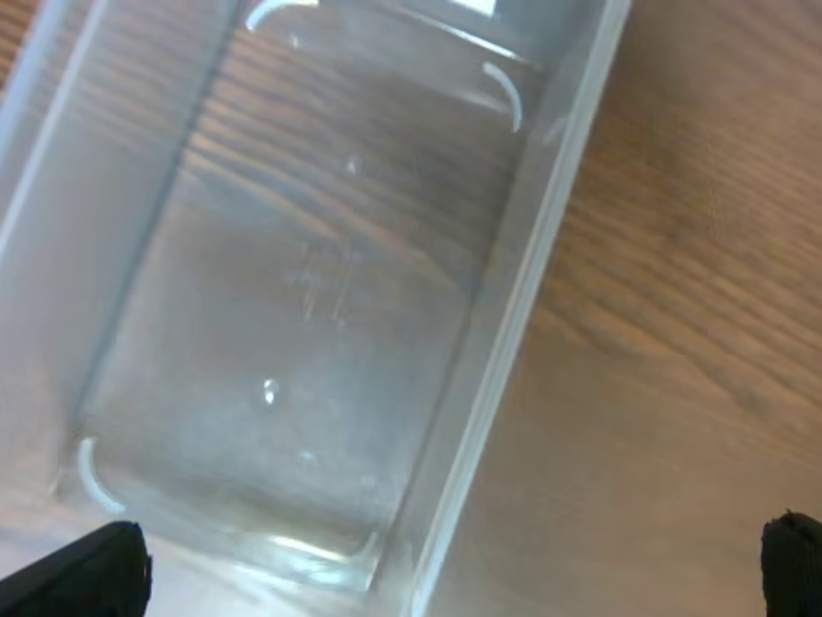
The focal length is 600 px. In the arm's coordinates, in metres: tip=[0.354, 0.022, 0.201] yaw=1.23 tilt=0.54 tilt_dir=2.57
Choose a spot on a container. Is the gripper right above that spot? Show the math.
Container: at (202, 361)
Where the gripper would land: (417, 426)
Gap right in the image ≈ -0.105 m
Gap up in the image ≈ 0.032 m
Image right, in the arm's axes = (cos(yaw), sin(yaw)) = (cos(1.23), sin(1.23)) = (0.334, 0.942)
Image up, in the arm's axes = (-sin(yaw), cos(yaw)) = (-0.942, 0.334)
Move = gap right × image right + gap up × image up = -0.105 × (0.334, 0.942) + 0.032 × (-0.942, 0.334) = (-0.065, -0.088) m
Goal = tip + move = (0.354, 0.022) + (-0.065, -0.088) = (0.289, -0.066) m
Length of the move = √((-0.065)² + (-0.088)²) = 0.109 m
Lined up (within 0.02 m)? 0.109 ≥ 0.02, so no
